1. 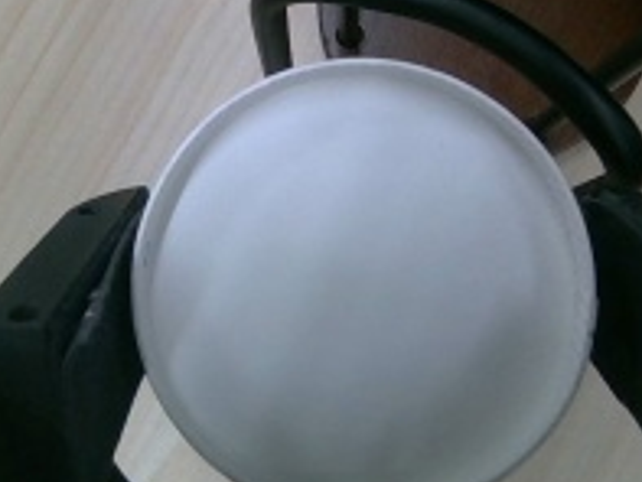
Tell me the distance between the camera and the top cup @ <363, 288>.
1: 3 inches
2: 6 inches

1

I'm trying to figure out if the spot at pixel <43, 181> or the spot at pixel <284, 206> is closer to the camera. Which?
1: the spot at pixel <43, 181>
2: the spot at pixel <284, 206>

2

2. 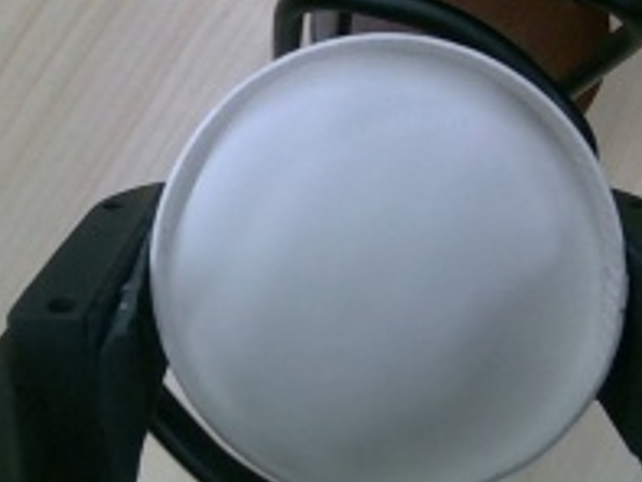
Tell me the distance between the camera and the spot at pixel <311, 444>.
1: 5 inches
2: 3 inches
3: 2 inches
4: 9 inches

2

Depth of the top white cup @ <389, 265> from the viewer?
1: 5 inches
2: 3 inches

2

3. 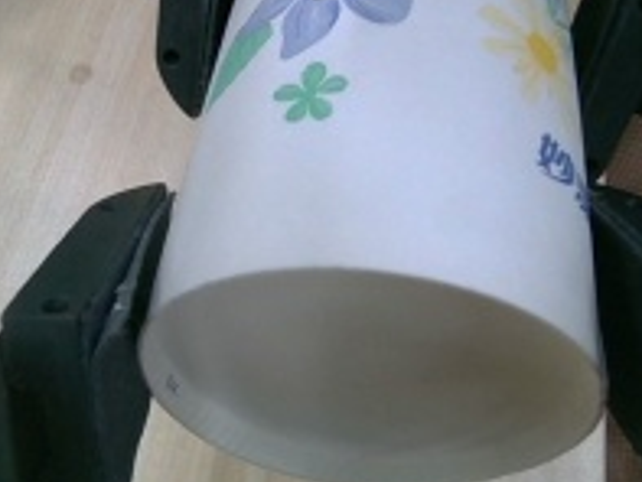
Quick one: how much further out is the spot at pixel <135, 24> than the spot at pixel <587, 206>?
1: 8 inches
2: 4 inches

2

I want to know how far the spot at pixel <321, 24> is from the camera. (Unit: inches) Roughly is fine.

3 inches.

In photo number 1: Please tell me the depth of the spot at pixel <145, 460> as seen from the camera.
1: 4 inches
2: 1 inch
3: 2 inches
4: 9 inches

4

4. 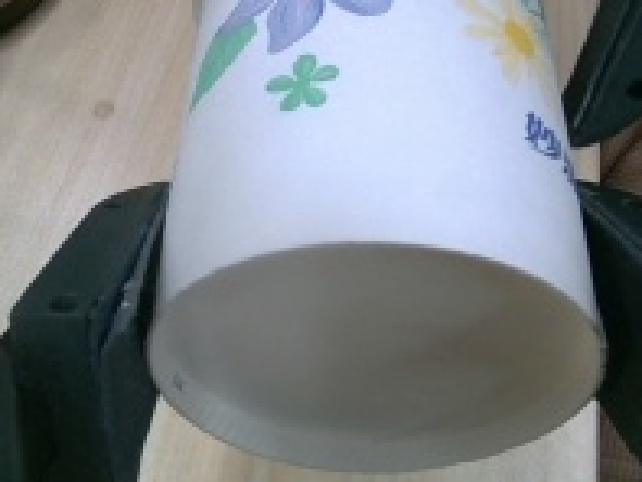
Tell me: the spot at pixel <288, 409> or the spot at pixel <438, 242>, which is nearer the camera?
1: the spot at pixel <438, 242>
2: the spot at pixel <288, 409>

1

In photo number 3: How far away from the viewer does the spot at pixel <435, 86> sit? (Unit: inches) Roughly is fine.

3 inches.

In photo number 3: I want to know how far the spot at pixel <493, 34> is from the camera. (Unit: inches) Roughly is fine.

3 inches.

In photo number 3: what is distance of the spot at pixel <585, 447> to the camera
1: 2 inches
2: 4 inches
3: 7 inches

3

